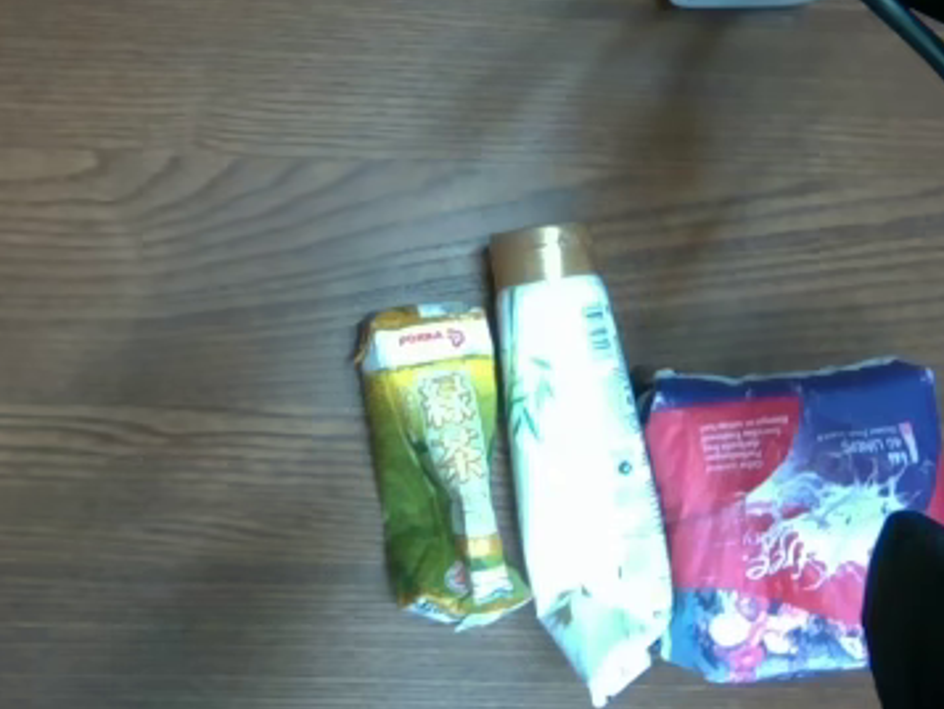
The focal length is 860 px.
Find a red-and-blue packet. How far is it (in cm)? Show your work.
Location: (799, 453)
Opposite edges: (793, 377), (815, 672)
Size in the image = sqrt((815 - 793)**2 + (672 - 377)**2) = 296 px
Physical size ~ 12.2 cm
Distance from the camera = focal length * physical size / size in the image = 860 * 12.2 / 296 = 35.4 cm
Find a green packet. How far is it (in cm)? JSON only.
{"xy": [429, 355], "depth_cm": 37.1}
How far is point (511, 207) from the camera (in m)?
0.431
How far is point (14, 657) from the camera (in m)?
0.383
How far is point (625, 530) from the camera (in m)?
0.369
